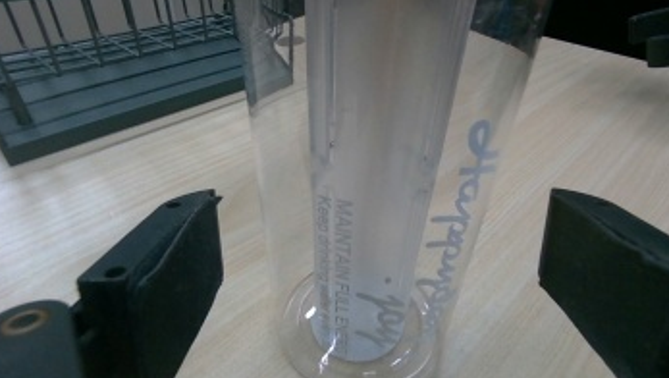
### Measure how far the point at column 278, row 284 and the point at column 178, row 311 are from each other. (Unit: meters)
around 0.059 metres

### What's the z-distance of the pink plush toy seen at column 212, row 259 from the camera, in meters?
I don't see the pink plush toy anywhere in the frame.

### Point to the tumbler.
column 374, row 172

